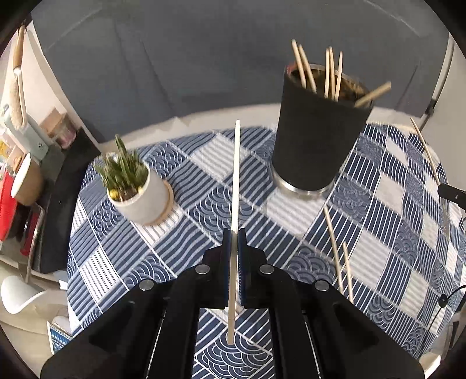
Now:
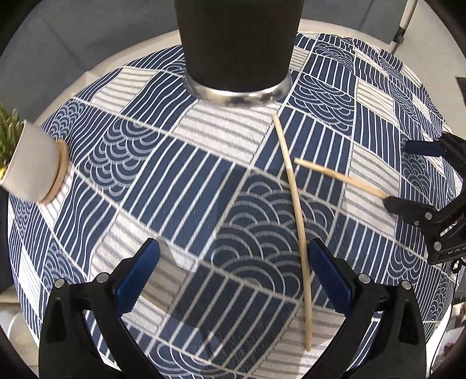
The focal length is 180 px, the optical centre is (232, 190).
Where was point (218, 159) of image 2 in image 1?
[286, 233]
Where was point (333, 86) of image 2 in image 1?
[360, 184]
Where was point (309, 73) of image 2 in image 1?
[347, 173]
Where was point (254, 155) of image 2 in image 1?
[305, 234]
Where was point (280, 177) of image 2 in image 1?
[316, 247]
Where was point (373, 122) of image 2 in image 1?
[381, 213]
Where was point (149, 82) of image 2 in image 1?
[243, 161]
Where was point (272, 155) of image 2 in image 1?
[314, 235]
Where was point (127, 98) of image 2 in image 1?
[224, 167]
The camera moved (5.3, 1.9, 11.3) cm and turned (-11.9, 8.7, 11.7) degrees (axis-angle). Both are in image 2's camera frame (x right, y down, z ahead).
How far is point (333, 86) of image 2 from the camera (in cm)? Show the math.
Match in image 1: (360, 184)
Lens distortion: too large to triangulate
Depth by eye ≈ 16.5 cm
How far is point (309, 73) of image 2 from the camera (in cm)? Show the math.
Match in image 1: (347, 173)
Lens distortion: too large to triangulate
Depth by eye ≈ 17.0 cm
